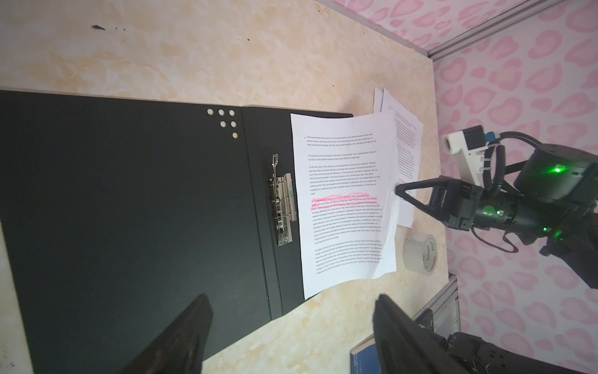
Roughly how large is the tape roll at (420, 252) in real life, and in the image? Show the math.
True span ≈ 9.3 cm
Edges: (416, 271), (424, 234)
Span in the image = √((424 − 416)² + (271 − 234)²) = 38 px
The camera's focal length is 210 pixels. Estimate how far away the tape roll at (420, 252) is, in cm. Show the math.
Distance from the camera = focal length × true span / span in the image = 210 × 9.3 / 38 = 51.4 cm
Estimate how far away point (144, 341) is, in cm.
23.4
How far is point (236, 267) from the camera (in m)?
0.294
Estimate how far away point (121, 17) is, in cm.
23.2
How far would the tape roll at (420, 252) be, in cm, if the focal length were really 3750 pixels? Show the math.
Distance from the camera = focal length × true span / span in the image = 3750 × 9.3 / 38 = 917.8 cm
